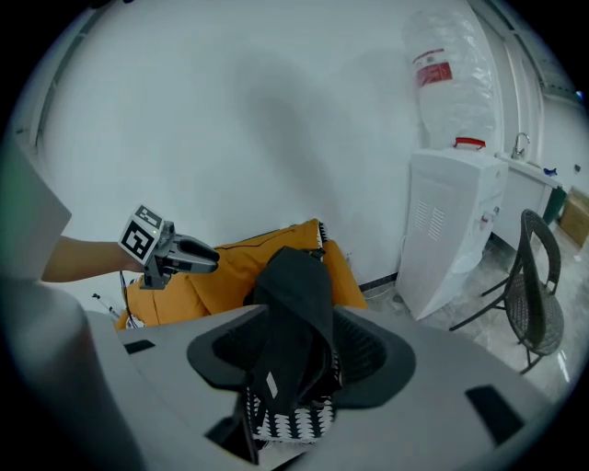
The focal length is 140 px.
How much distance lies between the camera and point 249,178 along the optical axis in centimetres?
48.3

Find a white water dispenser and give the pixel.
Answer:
(451, 222)

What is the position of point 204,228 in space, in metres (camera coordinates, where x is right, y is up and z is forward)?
(-0.414, 0.034, 0.575)

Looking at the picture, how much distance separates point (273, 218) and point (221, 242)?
0.934 feet

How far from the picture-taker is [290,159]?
0.458m

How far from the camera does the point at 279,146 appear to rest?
0.433 metres

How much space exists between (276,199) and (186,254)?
0.374m

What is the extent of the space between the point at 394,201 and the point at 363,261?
36.3 cm

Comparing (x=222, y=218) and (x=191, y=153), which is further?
(x=222, y=218)

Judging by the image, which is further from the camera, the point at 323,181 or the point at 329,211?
the point at 329,211

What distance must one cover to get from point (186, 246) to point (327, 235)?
1.749 ft

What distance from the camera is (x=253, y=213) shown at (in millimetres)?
557

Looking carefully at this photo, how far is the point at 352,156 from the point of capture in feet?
1.498

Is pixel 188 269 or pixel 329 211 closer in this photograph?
pixel 188 269

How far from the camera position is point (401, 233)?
640mm

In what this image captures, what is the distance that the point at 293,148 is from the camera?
0.439 metres

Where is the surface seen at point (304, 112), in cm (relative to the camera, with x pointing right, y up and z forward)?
(3.0, 41.2, 37.6)

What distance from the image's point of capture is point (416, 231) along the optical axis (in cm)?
51.6
